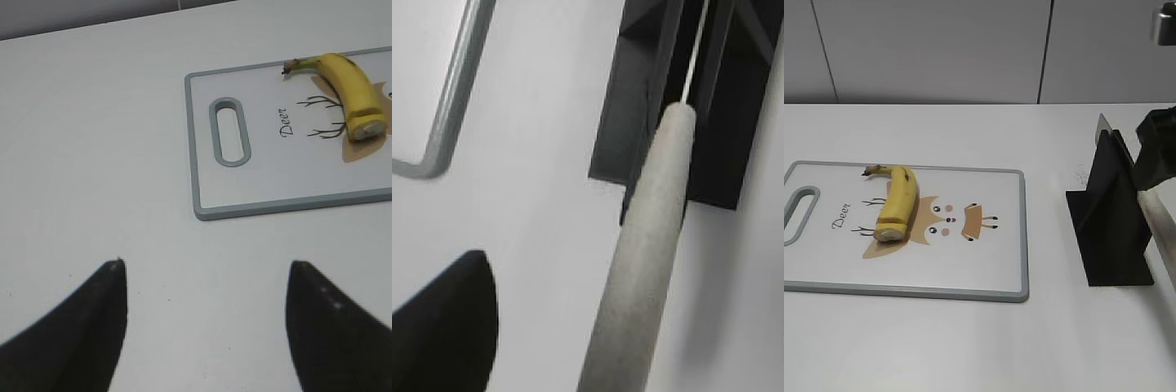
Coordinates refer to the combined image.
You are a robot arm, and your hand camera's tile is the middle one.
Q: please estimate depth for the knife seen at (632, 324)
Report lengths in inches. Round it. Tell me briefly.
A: Looking through the camera, the knife seen at (632, 324) is about 6 inches away.
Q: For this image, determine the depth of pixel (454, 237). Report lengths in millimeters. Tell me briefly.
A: The camera is separated from pixel (454, 237) by 319 millimeters.
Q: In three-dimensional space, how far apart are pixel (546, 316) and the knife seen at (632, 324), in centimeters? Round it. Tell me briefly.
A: Measured in 3D, the distance from pixel (546, 316) to the knife seen at (632, 324) is 17 centimeters.
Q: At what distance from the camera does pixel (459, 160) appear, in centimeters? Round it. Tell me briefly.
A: Looking through the camera, pixel (459, 160) is about 31 centimeters away.
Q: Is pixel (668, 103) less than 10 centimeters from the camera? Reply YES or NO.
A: NO
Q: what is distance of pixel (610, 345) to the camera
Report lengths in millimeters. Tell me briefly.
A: Pixel (610, 345) is at a depth of 158 millimeters.
